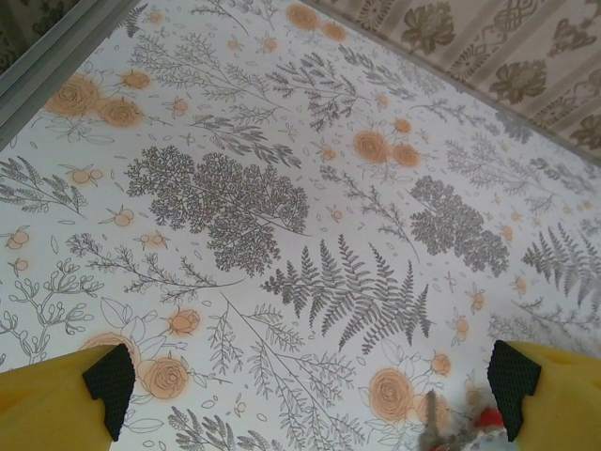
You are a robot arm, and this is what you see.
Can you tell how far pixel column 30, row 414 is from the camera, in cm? 6.2 centimetres.
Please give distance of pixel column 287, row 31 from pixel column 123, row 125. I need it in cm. 21.7 centimetres.
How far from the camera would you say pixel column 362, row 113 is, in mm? 403 millimetres.
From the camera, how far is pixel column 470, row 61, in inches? 18.9 inches.
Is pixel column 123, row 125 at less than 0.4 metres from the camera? Yes.
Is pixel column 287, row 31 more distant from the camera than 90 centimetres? No.
